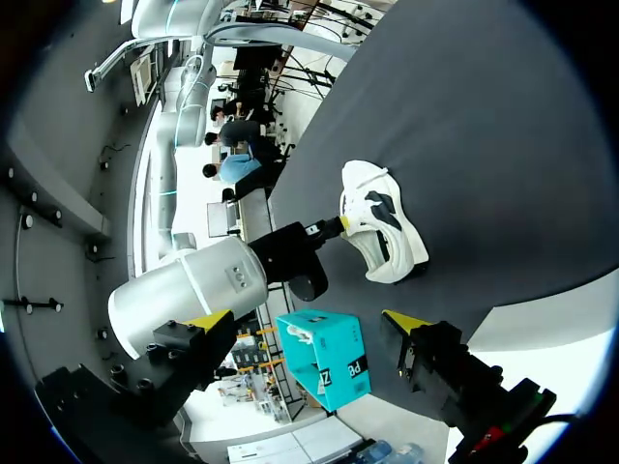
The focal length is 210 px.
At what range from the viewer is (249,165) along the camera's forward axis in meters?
2.349

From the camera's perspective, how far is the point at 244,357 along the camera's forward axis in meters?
2.482

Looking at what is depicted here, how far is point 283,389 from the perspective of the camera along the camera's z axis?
296.4 cm

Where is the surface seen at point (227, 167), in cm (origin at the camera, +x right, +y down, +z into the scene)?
(-99.8, -86.6, 231.9)

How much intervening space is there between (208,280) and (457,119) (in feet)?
1.400

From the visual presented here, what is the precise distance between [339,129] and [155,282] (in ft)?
1.860

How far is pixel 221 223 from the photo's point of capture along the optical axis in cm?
317.0

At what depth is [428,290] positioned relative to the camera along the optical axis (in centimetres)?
33.9

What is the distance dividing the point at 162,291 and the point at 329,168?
55.9cm

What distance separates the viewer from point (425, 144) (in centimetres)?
30.5

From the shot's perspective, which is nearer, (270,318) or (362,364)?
(362,364)

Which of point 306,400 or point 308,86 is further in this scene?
point 306,400

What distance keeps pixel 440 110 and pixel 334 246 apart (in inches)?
19.33

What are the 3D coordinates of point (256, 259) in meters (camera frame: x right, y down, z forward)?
(-0.057, 0.026, 0.225)

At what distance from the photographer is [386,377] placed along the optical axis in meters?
0.447

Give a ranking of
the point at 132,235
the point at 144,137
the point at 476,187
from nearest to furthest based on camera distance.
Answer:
1. the point at 476,187
2. the point at 132,235
3. the point at 144,137

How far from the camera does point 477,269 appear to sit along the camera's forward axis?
0.244 metres

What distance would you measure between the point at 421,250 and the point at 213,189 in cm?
371.3

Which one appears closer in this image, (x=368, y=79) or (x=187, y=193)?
(x=368, y=79)

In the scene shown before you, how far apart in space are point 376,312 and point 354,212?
0.931 ft

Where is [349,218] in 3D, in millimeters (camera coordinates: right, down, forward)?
(74, -32, 356)

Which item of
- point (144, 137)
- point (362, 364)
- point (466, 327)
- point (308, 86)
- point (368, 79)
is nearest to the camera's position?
point (466, 327)

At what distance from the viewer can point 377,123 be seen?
0.396 m
